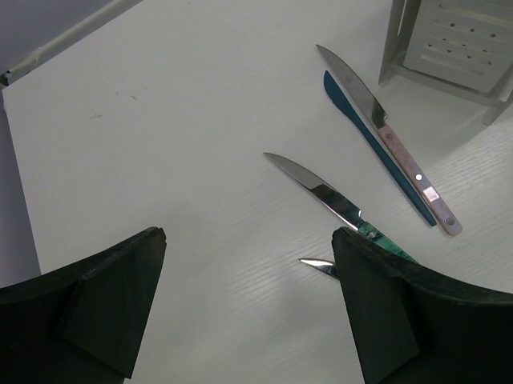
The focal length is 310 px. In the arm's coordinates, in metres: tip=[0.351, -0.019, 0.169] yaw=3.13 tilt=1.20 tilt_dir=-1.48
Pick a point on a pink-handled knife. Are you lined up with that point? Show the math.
Pink-handled knife: pixel (369, 106)
Going straight down, the gripper lands at: (296, 259)
Gap right in the image ≈ 0.079 m
Gap up in the image ≈ 0.146 m
Image right, in the arm's axes = (cos(yaw), sin(yaw)) = (cos(3.13), sin(3.13)) = (-1.000, 0.012)
Image up, in the arm's axes = (-sin(yaw), cos(yaw)) = (-0.012, -1.000)
Move = gap right × image right + gap up × image up = 0.079 × (-1.000, 0.012) + 0.146 × (-0.012, -1.000) = (-0.081, -0.145) m
Target = tip + move = (0.351, -0.019) + (-0.081, -0.145) = (0.270, -0.164) m
Length of the move = √((-0.081)² + (-0.145)²) = 0.166 m
Lined up (within 0.02 m)? 0.166 ≥ 0.02, so no
